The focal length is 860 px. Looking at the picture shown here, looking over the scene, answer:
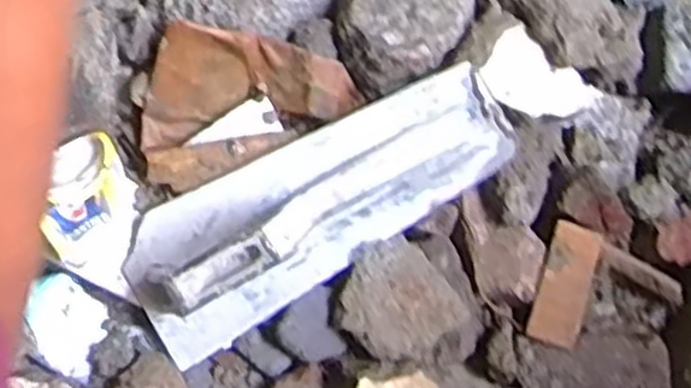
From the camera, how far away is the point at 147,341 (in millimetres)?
630

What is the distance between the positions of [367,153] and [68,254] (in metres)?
0.223

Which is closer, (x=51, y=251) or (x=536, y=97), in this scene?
(x=51, y=251)

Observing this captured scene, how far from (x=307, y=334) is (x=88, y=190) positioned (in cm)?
18.7

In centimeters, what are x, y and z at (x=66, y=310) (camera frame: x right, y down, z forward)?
(-20.0, 8.4, 60.9)

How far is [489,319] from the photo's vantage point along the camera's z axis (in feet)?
2.220

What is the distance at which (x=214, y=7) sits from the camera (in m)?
0.628

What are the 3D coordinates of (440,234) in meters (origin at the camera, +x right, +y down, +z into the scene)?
(0.069, 0.029, 0.654)

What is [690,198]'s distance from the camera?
2.390 ft

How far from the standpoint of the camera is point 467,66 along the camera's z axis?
0.638 metres

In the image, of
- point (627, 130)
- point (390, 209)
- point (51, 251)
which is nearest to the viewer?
point (51, 251)

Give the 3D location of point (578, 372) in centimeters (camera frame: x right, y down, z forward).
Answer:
(17.2, 13.2, 67.9)

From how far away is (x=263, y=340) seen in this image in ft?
2.076

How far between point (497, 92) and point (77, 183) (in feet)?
1.021

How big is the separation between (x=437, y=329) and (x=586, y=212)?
0.152 m

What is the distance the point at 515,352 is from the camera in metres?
0.675

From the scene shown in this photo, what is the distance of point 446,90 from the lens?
636 mm

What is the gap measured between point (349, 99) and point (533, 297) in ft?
0.660

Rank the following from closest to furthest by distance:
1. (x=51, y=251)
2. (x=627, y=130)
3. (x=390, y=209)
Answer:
(x=51, y=251)
(x=390, y=209)
(x=627, y=130)

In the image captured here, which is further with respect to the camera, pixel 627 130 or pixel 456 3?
pixel 627 130

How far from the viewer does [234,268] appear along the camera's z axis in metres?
0.577

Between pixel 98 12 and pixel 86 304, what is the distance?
0.692ft

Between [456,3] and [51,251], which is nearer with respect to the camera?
[51,251]
